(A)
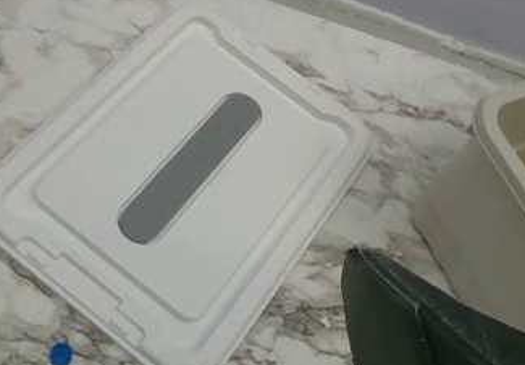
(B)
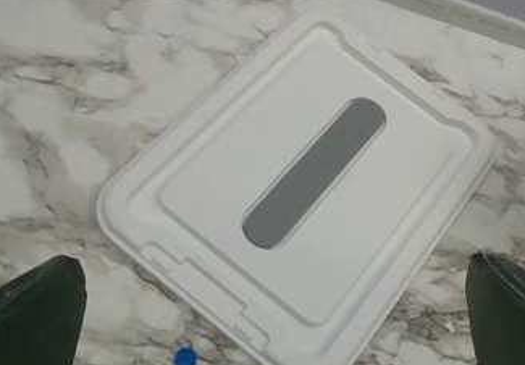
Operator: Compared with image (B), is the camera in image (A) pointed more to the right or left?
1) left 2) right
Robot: 2
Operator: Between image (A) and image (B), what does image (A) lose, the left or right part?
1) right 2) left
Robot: 2
